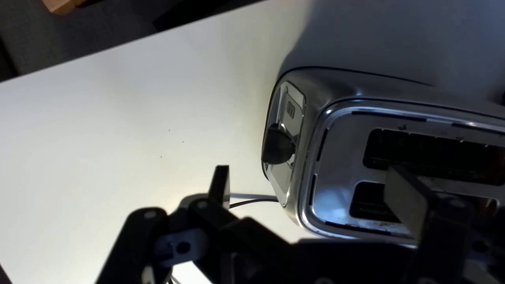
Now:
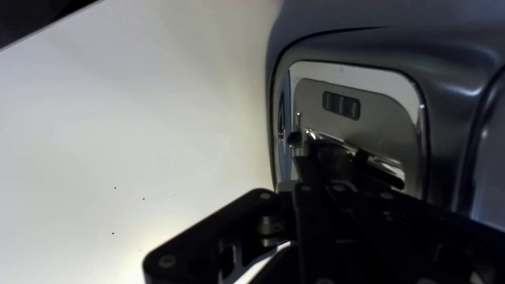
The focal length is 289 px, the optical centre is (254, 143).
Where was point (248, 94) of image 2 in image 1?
[261, 94]
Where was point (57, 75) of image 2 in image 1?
[156, 59]
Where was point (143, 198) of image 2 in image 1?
[183, 142]
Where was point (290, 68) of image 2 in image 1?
[282, 84]
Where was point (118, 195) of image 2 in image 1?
[170, 135]
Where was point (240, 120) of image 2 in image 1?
[252, 110]
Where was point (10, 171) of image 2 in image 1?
[120, 105]
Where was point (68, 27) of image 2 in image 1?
[168, 35]
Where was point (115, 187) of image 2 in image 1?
[169, 130]
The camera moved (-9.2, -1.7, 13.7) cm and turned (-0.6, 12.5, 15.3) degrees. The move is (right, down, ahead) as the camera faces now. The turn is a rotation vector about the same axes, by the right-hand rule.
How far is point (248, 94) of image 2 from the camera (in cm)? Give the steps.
In image 1: (261, 94)
Lens distortion: small
With the camera's turn undone = (261, 94) rotated by (0.6, -12.5, -15.3) degrees = (184, 98)
Shift in x = 184 − 248 = -64 px
Pixels from centre = 184 − 254 = -70 px
Depth = (focal length × move right − pixels from centre × move ahead) ÷ shift = (289 × (-9.2) − (-70) × 13.7) ÷ (-64) = (-2658.8 − (-959)) ÷ (-64) = -1699.8 ÷ (-64) = 26.6 cm
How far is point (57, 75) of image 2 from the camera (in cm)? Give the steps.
In image 1: (156, 59)
Lens distortion: small
With the camera's turn undone = (156, 59) rotated by (0.6, -12.5, -15.3) degrees = (57, 87)
Shift in y = 87 − 75 = 12 px
Pixels from centre = 87 − 143 = -56 px
Depth = (focal length × move down − pixels from centre × move ahead) ÷ shift = (289 × (-1.7) − (-56) × 13.7) ÷ 12 = (-491.3 − (-767.2)) ÷ 12 = 275.9 ÷ 12 = 23.0 cm
